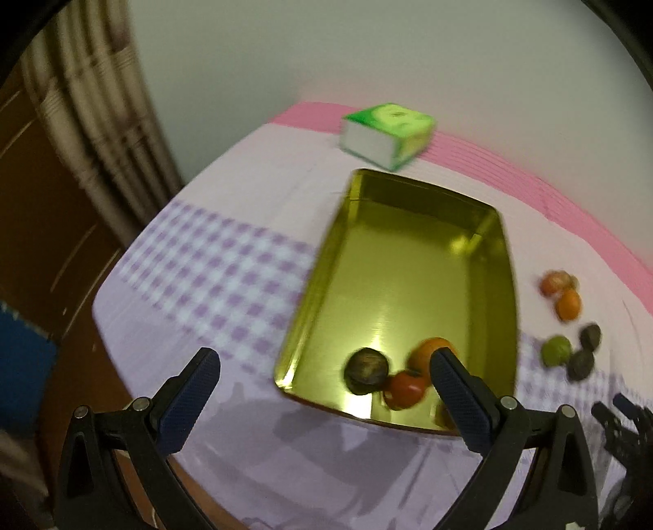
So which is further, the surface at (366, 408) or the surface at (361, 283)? The surface at (361, 283).
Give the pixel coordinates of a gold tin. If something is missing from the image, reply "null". (408, 253)
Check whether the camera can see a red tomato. Yes.
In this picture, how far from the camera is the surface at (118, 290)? ~9.1 in.
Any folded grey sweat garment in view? No.
